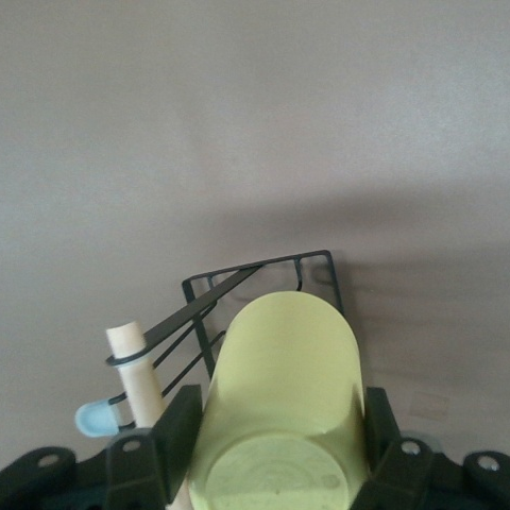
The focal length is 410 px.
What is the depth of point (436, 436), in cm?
34.2
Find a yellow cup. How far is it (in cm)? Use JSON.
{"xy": [281, 440], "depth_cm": 11.5}
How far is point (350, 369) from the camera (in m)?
0.154
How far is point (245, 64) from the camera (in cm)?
31.0
